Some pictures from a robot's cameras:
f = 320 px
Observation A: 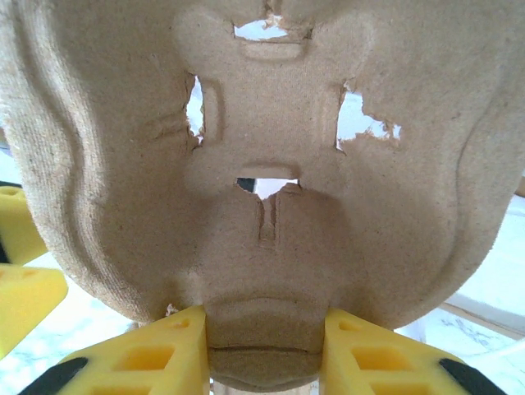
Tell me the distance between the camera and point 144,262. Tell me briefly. Roughly 8.3 cm from the viewpoint.
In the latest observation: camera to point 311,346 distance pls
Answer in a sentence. I'd say 8.0 cm.
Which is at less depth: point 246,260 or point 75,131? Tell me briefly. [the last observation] point 75,131
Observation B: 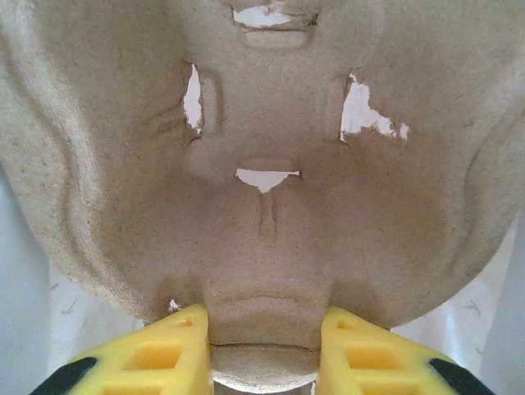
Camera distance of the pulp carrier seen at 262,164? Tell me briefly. Roughly 11.5 cm.
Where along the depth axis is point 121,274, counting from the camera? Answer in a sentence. It's about 7.9 cm away.
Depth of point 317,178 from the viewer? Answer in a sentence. The depth is 11.4 cm.
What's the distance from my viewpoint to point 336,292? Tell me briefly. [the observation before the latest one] 8.5 cm.
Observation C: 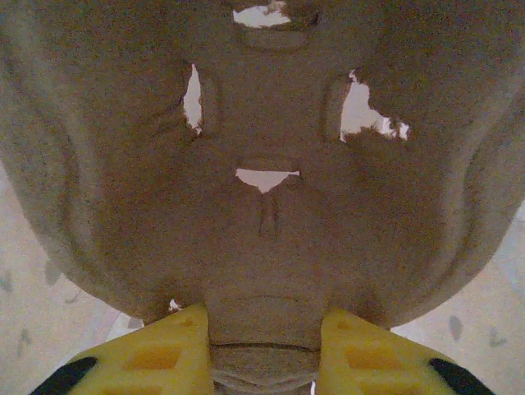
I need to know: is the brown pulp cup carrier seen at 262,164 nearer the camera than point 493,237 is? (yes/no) no
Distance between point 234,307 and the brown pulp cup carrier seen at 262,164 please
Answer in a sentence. That's roughly 5.6 cm.
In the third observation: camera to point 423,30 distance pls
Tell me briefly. Approximately 7.5 cm.
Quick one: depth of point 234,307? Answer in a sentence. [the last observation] Point 234,307 sits about 8.1 cm away.
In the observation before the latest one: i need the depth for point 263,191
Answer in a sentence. Point 263,191 sits about 11.1 cm away.
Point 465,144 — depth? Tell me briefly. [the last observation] Estimated at 6.6 cm.
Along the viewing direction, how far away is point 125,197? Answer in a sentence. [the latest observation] It's roughly 8.2 cm from the lens.
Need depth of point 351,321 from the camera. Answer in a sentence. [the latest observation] It's about 7.9 cm away.
